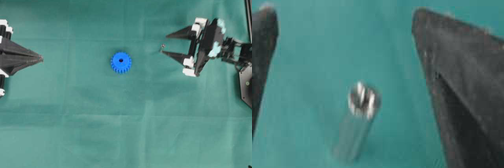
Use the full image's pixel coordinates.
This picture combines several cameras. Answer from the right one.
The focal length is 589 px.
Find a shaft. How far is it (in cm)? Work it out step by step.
Location: (357, 121)
Opposite edges: (344, 119), (370, 126)
Size in the image = sqrt((370 - 344)**2 + (126 - 119)**2) = 27 px
Actual size ~ 1.0 cm
Distance = focal length * actual size / size in the image = 589 * 1.0 / 27 = 21.8 cm
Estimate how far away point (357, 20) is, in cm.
28.7
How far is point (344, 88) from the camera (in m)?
0.264
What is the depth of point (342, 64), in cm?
27.1
